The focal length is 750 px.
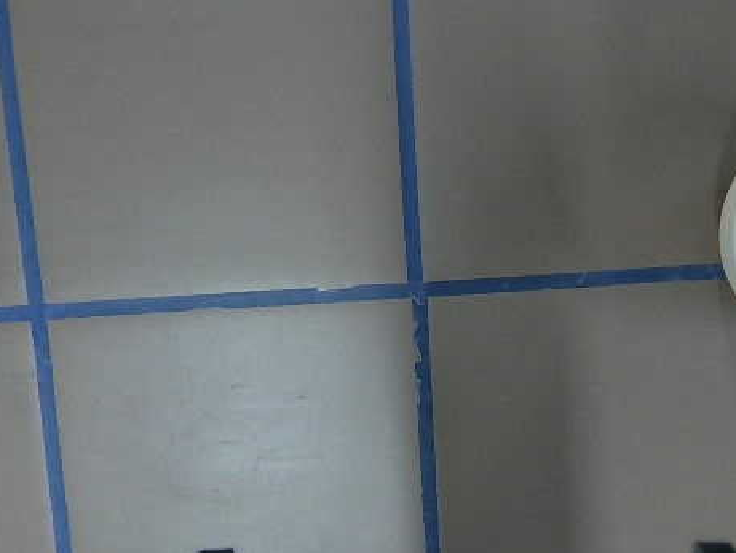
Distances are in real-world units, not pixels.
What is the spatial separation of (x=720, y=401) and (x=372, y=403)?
230 mm

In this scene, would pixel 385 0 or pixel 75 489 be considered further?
pixel 75 489

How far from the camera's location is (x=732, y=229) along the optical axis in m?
0.417

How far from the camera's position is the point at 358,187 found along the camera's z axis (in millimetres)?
464

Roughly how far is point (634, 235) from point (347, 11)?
8.80 inches

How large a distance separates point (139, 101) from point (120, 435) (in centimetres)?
21.3

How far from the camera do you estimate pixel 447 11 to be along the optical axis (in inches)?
17.50

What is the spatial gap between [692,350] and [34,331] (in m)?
0.422

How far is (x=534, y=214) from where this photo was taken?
1.520 ft

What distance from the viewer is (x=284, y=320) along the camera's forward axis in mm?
478

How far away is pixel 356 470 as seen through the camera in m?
0.493

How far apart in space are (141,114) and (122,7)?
2.45 inches

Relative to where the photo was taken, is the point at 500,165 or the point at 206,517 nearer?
the point at 500,165

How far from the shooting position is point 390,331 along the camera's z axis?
0.477 m

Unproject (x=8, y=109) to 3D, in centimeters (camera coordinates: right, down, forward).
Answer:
(-21.6, -10.0, 46.3)

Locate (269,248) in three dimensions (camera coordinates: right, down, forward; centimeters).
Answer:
(-6.2, -1.7, 47.1)

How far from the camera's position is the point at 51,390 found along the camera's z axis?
1.608 feet

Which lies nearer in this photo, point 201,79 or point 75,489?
point 201,79

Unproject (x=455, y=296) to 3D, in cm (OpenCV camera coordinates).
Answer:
(5.6, 1.3, 47.3)

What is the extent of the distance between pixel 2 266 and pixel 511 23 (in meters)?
0.346

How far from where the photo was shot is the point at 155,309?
0.480 m
